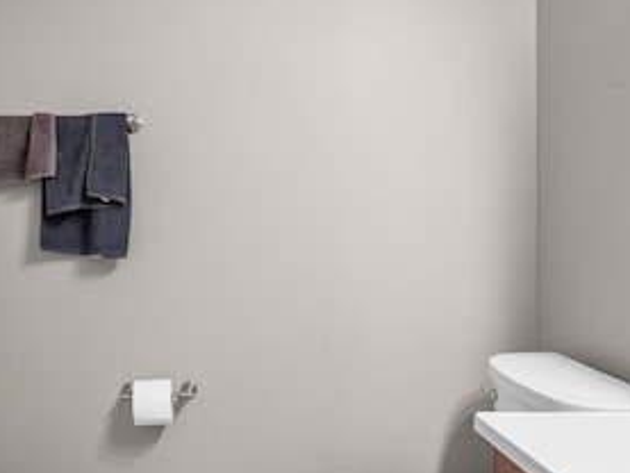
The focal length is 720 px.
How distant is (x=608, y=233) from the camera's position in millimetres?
1709

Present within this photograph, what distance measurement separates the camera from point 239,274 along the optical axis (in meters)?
2.05

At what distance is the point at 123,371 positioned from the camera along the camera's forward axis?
2015mm

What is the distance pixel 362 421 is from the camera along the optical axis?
2074 mm

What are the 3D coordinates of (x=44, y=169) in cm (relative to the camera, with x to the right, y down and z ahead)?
(-74, -18, 192)

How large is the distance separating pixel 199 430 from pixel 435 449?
69cm

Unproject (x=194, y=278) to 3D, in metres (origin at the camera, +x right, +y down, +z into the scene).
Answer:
(-0.35, 0.12, 2.04)

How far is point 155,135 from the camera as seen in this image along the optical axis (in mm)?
2033

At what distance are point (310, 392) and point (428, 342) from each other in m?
0.37

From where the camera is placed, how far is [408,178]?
2.09 metres

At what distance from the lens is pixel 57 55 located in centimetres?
201

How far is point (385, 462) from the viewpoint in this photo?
2.08 m

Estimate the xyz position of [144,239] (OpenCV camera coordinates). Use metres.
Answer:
(-0.49, 0.01, 2.03)

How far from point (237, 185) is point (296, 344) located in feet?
1.61

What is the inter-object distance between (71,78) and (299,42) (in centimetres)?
66

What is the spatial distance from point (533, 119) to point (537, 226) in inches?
12.2

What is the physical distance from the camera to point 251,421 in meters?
2.05

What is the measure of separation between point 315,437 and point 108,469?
0.60 meters
